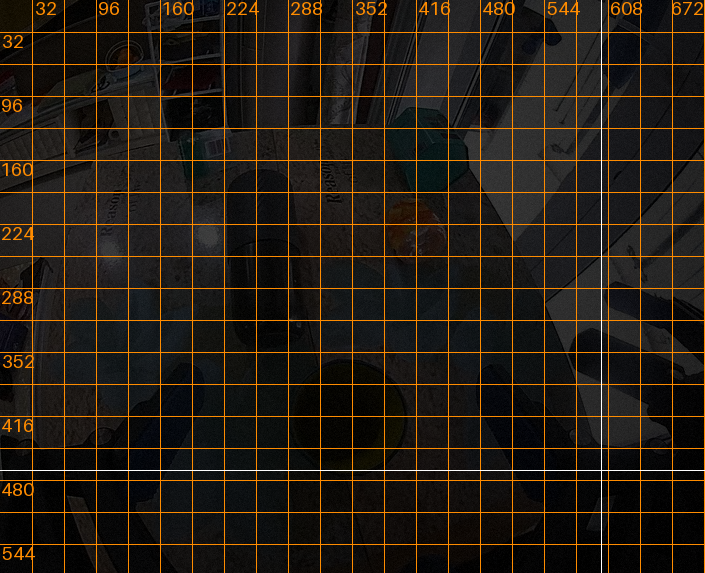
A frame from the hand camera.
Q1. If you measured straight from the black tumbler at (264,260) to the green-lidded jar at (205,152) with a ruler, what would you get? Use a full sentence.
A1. From the black tumbler at (264,260) to the green-lidded jar at (205,152) it is 7.9 inches.

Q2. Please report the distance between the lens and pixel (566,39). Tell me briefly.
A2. Pixel (566,39) sits 49.1 inches from the camera.

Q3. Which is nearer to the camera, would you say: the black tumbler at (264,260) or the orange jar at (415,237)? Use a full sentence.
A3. In this photo, of the black tumbler at (264,260) and the orange jar at (415,237), the one closer to the camera is the black tumbler.

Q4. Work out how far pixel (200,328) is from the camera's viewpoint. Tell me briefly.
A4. The z-distance from the camera to pixel (200,328) is 12.4 inches.

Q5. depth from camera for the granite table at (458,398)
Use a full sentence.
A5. In this image, the depth of the granite table at (458,398) is roughly 12.9 inches.

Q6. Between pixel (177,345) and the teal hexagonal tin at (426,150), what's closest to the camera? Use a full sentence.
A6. Measured from the camera, the closer of pixel (177,345) and the teal hexagonal tin at (426,150) is pixel (177,345).

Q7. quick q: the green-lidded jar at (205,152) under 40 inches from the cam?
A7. Yes

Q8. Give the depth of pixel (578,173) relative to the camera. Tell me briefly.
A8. Pixel (578,173) appears at a camera distance of 21.3 inches.

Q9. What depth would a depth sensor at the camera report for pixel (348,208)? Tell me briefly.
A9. The z-distance from the camera to pixel (348,208) is 16.9 inches.

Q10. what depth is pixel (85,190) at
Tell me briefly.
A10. Along the camera's viewing axis, pixel (85,190) is 14.5 inches out.

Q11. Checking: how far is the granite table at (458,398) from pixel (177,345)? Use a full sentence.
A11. From the granite table at (458,398) to pixel (177,345) it is 11.9 inches.

